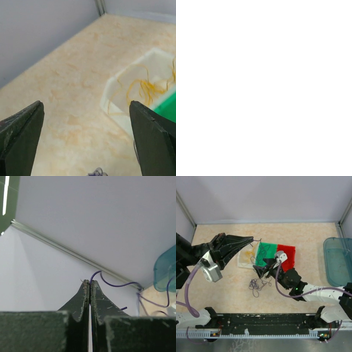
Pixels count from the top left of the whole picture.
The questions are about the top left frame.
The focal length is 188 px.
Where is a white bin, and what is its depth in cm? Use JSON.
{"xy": [117, 87], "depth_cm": 39.9}
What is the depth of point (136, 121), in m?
0.130
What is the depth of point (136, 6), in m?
0.733
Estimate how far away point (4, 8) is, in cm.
60.5
